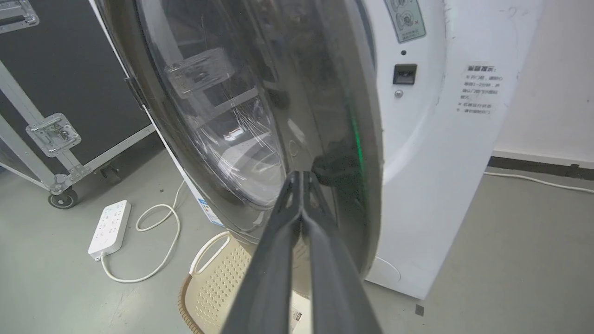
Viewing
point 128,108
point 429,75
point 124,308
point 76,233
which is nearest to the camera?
point 429,75

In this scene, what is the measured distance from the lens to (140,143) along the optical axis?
1320mm

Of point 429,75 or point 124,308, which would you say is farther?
point 124,308

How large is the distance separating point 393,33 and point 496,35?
0.09m

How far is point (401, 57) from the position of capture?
9.32 inches

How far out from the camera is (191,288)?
44.6 cm

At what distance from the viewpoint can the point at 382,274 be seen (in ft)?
1.52

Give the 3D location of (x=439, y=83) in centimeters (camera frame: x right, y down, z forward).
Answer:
(14.5, -8.1, 22.3)

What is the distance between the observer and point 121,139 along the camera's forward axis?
1.00 metres

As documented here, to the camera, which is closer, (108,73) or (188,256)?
(188,256)

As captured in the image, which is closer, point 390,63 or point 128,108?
point 390,63

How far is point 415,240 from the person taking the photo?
36.0 centimetres

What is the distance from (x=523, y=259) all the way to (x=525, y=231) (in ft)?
0.30

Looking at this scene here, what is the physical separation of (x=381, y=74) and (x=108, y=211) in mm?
1064

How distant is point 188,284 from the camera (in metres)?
0.44

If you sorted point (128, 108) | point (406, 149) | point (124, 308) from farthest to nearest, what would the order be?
point (128, 108) > point (124, 308) > point (406, 149)

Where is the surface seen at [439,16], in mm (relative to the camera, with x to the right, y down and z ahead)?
(129, -132, 196)

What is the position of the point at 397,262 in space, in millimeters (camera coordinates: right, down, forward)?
(191, 182, 416)

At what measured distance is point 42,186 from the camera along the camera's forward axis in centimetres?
81.3

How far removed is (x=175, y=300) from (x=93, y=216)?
24.62 inches

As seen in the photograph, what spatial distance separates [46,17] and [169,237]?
82.2 cm

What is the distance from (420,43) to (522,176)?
772mm

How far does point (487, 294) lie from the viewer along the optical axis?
1.539 feet
